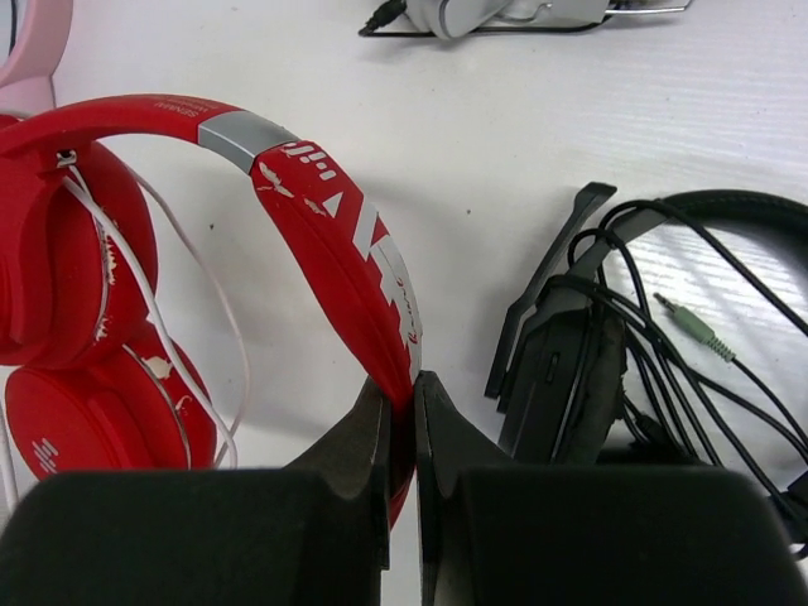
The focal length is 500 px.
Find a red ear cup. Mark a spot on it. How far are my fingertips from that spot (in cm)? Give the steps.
Where the fingertips would meet: pixel (403, 381), depth ~ 14.9 cm
Red ear cup: pixel (121, 413), depth ~ 18.4 cm
Forward = object depth - fingertip depth = 18.4 - 14.9 = 3.5 cm
Right of the fingertips ~ -10.6 cm
Down from the fingertips ~ 1.8 cm
Total distance = sqrt(forward**2 + right**2 + down**2) = sqrt(3.5**2 + (-10.6)**2 + 1.8**2) = 11.3 cm
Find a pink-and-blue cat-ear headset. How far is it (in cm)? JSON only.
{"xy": [27, 85], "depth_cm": 35.0}
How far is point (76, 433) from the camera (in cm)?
18.1
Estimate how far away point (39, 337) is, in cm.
15.8
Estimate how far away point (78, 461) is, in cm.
18.6
